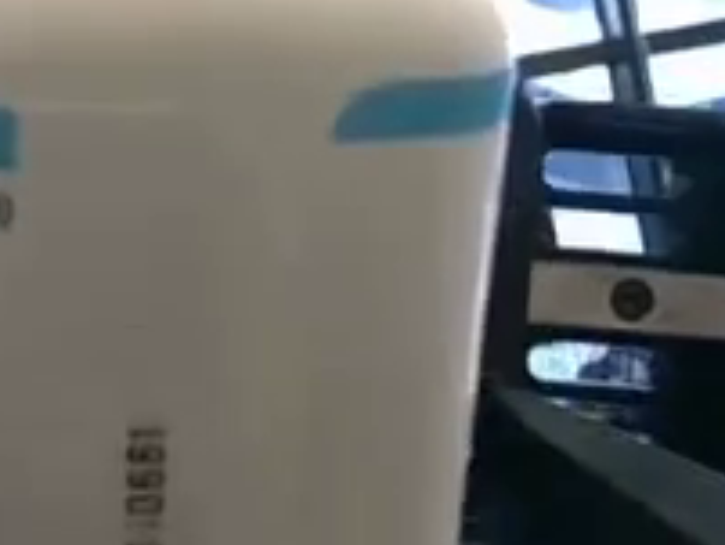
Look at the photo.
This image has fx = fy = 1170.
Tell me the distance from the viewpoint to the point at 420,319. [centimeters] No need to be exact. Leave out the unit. 8
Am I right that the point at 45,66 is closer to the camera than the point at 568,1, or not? Yes
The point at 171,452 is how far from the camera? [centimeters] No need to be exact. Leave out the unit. 7
